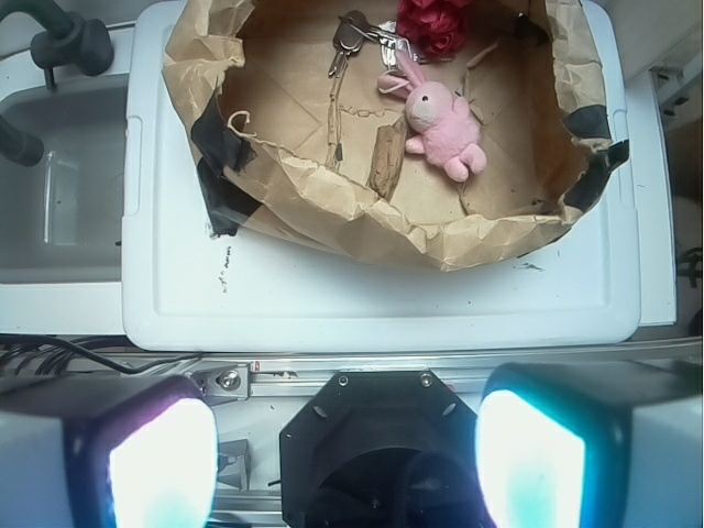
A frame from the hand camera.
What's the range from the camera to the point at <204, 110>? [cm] 18.8 cm
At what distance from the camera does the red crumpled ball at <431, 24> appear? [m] 0.247 m
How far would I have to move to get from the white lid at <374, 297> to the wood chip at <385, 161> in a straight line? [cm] 10.3 cm
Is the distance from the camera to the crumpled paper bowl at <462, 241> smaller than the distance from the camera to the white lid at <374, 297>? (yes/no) yes
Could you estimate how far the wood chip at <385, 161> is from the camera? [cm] 27.1 cm
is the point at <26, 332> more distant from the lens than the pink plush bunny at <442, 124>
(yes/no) yes
